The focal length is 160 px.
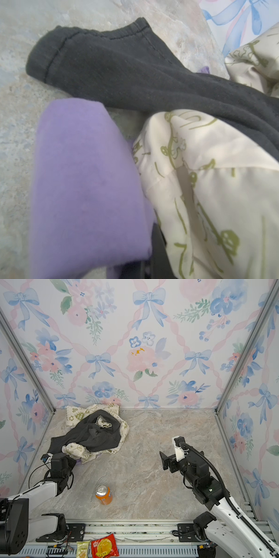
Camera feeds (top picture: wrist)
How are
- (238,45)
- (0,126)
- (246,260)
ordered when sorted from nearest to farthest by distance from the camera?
(246,260) < (0,126) < (238,45)

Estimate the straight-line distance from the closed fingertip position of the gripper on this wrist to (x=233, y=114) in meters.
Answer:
0.10

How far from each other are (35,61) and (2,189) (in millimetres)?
83

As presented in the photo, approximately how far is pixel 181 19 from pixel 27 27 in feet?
0.90

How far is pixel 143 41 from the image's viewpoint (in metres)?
0.20

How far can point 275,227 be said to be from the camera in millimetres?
54

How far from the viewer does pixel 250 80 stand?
19.1cm

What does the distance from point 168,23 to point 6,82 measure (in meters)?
0.26

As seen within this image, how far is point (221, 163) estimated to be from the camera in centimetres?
7.5

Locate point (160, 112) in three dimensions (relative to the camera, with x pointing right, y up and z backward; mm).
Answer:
(17, 20, -122)

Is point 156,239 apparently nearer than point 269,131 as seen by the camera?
Yes

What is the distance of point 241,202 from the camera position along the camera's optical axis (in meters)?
0.06

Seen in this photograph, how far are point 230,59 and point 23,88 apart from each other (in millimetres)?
234

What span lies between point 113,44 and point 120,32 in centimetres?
3.4

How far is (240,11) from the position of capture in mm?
353

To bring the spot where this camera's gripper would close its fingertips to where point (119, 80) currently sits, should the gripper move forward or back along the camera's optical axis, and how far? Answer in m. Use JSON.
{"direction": "forward", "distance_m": 0.040}

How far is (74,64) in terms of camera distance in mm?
125

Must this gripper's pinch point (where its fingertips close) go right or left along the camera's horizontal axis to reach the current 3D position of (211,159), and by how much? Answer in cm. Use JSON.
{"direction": "right", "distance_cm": 3.3}

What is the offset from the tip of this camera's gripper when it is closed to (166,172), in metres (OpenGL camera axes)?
(0.014, 0.033, -0.008)

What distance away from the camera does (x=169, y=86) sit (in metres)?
0.14

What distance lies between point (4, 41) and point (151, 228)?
0.17 meters

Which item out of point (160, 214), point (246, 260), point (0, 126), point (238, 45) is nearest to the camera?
point (246, 260)

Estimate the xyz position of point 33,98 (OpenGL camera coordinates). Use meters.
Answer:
(-0.083, 0.030, -0.128)

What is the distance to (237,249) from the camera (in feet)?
0.20

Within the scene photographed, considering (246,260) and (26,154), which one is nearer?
(246,260)

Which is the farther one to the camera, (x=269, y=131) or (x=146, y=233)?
(x=269, y=131)

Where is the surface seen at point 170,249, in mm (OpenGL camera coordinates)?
(17, -57, -83)
